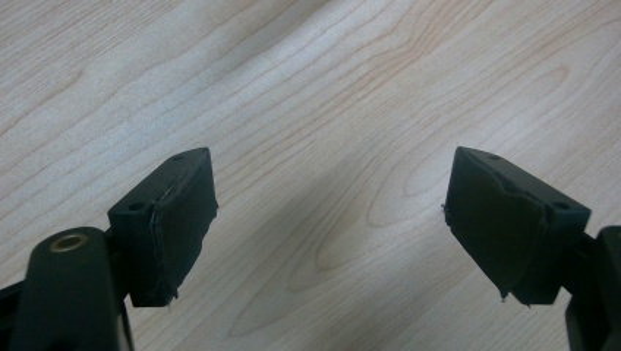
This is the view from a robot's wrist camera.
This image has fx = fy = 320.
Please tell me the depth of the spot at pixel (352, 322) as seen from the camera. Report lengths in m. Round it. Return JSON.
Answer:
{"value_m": 0.14}
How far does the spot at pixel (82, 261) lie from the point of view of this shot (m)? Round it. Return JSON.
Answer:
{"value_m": 0.06}
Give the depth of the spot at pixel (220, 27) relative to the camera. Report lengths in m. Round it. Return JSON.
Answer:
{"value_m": 0.14}
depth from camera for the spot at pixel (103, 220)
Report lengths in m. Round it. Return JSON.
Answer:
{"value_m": 0.13}
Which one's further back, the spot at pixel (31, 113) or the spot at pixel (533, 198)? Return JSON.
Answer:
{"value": "spot at pixel (31, 113)"}
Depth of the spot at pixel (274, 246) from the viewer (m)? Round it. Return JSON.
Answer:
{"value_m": 0.14}
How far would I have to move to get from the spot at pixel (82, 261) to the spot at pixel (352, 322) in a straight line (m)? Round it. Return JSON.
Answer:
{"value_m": 0.11}
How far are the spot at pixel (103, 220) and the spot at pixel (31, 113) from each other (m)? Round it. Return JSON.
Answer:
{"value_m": 0.05}
